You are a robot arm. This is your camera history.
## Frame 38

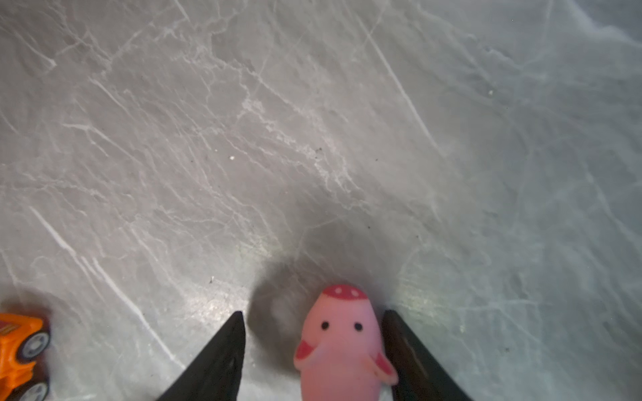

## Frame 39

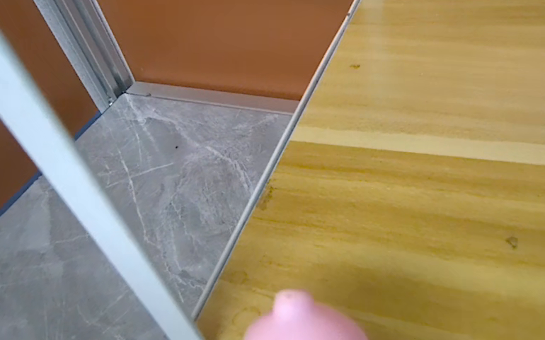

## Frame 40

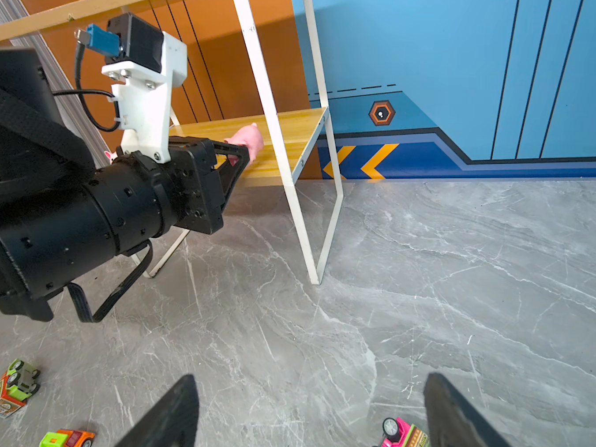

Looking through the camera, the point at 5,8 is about 25 in away.
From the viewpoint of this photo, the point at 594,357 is 11 in away.
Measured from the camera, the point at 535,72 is 17 in away.
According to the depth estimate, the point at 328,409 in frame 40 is 11 in from the camera.
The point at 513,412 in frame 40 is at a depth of 10 in.
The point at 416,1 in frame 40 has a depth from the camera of 17 in.
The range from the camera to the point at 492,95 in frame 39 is 7 in.
